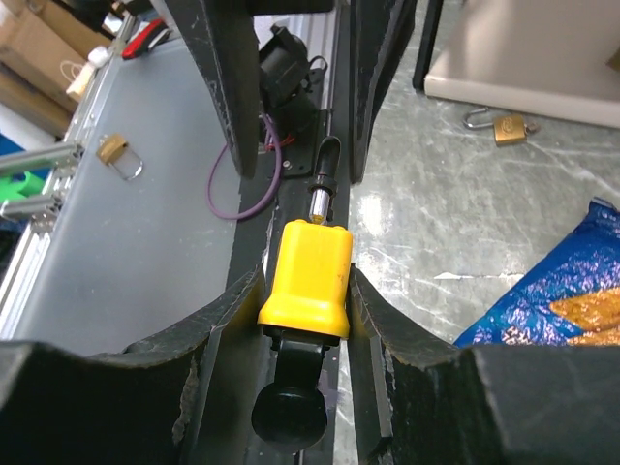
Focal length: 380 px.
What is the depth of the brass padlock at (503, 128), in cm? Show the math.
Actual size: about 7.9 cm
Opposite edges: (464, 121), (531, 134)
Size in the image = sqrt((531 - 464)^2 + (134 - 121)^2) = 68 px
Distance from the camera = focal length * actual size / size in the image = 380 * 7.9 / 68 = 44.1 cm
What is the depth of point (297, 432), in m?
0.11
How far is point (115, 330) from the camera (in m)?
0.53
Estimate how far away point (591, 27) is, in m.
0.45
